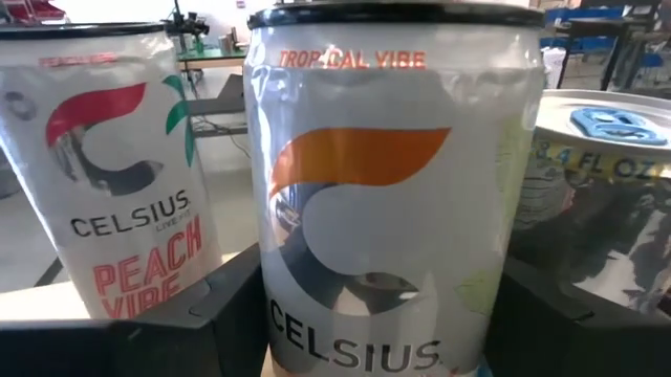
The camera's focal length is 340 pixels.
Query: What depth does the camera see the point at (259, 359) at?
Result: approx. 3.2 in
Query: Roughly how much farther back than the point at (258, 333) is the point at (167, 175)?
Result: approx. 1.3 in
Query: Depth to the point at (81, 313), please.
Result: approx. 8.2 in
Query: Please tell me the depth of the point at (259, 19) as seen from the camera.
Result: approx. 2.4 in
